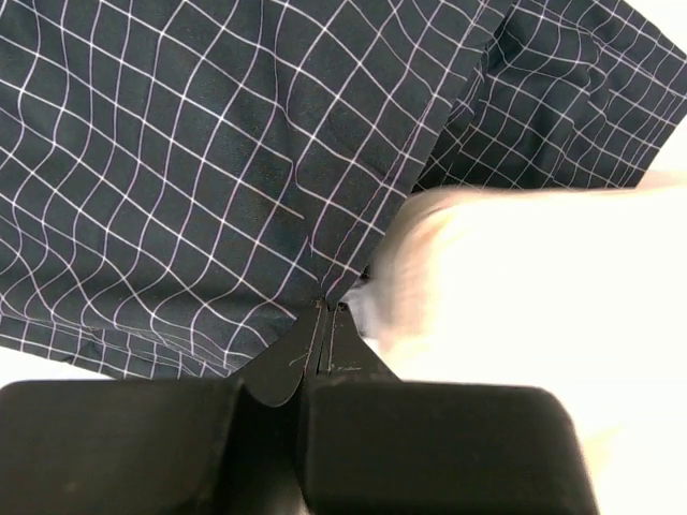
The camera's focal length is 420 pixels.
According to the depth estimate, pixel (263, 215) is 19.0 centimeters from the camera.
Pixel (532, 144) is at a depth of 24.9 centimeters.
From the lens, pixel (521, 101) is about 24.3 centimeters away.
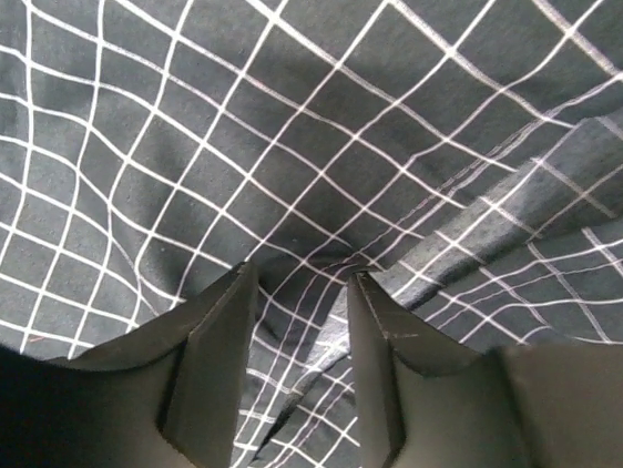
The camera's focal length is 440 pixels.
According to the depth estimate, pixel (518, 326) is 15.2 centimeters from the camera.
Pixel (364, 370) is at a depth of 9.8 centimeters.
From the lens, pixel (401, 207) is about 13.4 centimeters away.
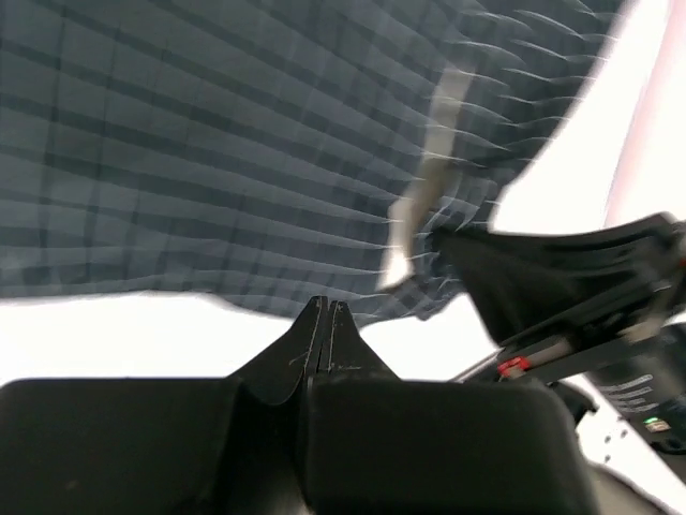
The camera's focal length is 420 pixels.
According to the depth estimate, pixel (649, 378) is 18.9 centimeters from the camera.
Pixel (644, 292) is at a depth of 17.2 centimeters.
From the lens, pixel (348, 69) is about 23.1 centimeters away.
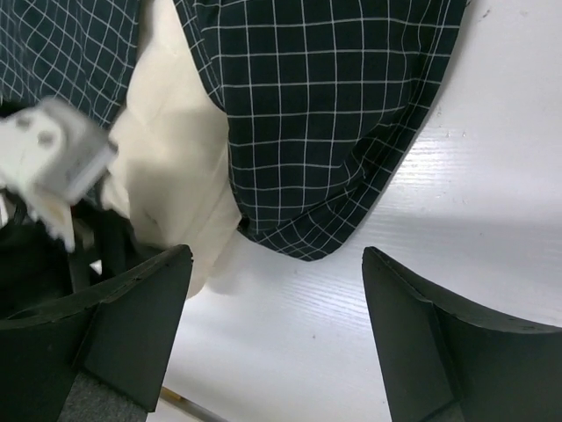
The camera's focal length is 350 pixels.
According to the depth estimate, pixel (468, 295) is 24.5 centimeters from the camera.
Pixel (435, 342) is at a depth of 7.6 centimeters.
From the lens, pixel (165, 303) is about 12.1 centimeters away.
